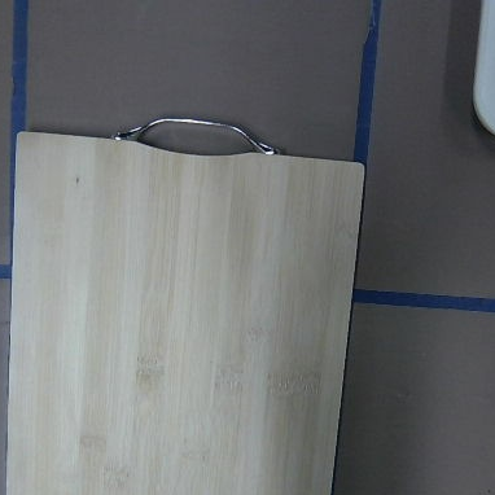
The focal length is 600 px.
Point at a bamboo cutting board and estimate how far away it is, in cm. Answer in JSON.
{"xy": [184, 281], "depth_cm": 43.3}
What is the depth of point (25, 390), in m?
0.44
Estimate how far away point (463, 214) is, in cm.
43.8
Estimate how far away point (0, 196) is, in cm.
43.1
